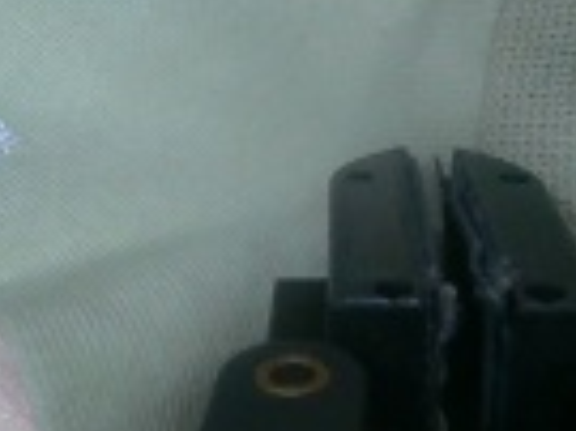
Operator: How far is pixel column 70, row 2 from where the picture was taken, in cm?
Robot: Close to 12.9 cm.
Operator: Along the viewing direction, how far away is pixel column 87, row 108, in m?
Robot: It's 0.122 m away.
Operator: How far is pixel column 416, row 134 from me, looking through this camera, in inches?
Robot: Roughly 4.0 in from the viewpoint.
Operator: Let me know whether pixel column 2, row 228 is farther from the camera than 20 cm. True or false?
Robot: False.
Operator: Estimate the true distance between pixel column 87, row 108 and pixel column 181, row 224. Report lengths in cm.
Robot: Roughly 2.9 cm.
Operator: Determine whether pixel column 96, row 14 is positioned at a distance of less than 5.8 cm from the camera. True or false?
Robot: False.
